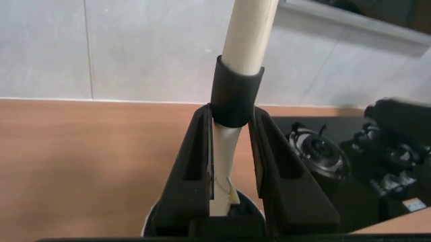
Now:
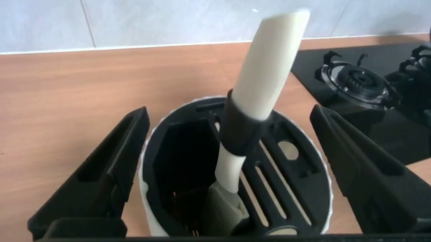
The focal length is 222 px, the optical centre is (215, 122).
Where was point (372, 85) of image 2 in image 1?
[329, 154]
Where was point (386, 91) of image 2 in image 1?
[340, 161]
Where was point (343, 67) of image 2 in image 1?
[307, 135]
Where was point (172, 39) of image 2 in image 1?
[163, 96]
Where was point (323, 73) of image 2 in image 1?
[291, 139]
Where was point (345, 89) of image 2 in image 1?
[308, 156]
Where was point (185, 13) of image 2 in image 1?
[178, 76]
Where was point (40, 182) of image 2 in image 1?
[27, 233]
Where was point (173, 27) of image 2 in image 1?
[166, 86]
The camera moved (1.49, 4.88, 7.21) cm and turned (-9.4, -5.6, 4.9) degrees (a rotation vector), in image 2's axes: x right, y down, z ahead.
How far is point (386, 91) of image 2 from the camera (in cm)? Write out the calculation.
In image 1: (340, 161)
Lens distortion: small
Corrected for the turn = (340, 161) rotated by (9.4, 5.6, -4.9) degrees = (370, 113)
Parallax in y = 113 - 91 = 22 px
Pixels from centre = 113 - 122 = -9 px
Depth = (focal length * move down - pixels from centre * move ahead) / parallax = (222 * 4.88 - (-9) * 7.21) / 22 = (1083.36 - (-64.89)) / 22 = 1148.25 / 22 = 52.2 cm
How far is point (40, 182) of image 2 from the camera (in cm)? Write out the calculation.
In image 1: (27, 233)
Lens distortion: small
Corrected for the turn = (27, 233) rotated by (9.4, 5.6, -4.9) degrees = (79, 197)
Parallax in x = 79 - 40 = 39 px
Pixels from centre = 79 - 215 = -136 px
Depth = (focal length * move right - pixels from centre * move ahead) / parallax = (222 * 1.49 - (-136) * 7.21) / 39 = (330.78 - (-980.56)) / 39 = 1311.34 / 39 = 33.6 cm
